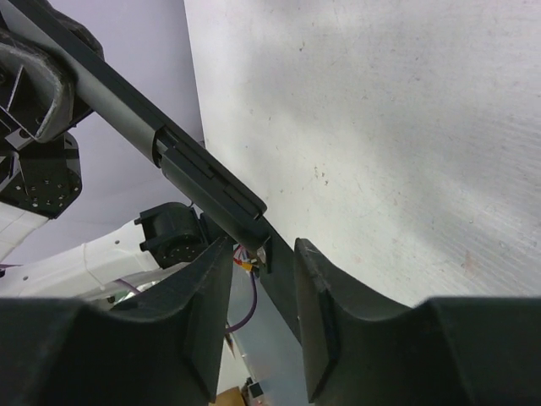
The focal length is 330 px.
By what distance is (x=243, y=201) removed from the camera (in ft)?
0.467

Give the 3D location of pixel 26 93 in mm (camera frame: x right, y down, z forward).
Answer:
(-138, -62, 187)

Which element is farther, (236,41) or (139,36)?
(139,36)

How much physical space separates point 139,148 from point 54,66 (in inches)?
1.93

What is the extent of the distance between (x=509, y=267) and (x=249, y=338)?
0.692m

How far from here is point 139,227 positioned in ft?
1.511

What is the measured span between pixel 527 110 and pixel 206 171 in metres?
0.127

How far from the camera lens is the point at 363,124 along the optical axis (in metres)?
0.215

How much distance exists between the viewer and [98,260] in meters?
0.436

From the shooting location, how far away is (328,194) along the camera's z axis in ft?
0.914

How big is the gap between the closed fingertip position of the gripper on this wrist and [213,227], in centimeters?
34.8

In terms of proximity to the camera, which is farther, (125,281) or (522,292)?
(125,281)

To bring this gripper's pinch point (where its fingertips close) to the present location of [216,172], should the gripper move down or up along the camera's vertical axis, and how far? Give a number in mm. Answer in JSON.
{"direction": "up", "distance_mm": 31}

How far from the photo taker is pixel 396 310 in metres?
0.068

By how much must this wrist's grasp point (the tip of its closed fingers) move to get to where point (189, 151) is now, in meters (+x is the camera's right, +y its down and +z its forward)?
(-0.031, -0.040, -0.008)

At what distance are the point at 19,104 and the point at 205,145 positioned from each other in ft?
1.634

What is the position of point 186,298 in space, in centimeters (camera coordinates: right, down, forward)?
(-1.9, 2.3, 7.8)

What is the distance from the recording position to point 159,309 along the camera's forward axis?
0.223ft

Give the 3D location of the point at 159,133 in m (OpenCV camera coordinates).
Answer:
(-0.047, -0.029, 0.142)

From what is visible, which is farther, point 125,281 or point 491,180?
point 125,281

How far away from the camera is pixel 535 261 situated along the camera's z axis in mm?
136

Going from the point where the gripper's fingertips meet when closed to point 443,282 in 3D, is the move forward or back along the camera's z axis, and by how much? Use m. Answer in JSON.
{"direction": "forward", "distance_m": 0.035}

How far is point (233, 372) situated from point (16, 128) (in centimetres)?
245.3

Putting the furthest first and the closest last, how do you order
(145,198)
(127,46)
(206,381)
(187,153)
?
(145,198), (127,46), (187,153), (206,381)

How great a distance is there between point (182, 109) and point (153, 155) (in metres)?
0.592

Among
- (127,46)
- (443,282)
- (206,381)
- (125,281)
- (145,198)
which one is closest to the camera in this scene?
(206,381)

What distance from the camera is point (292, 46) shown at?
0.274 meters
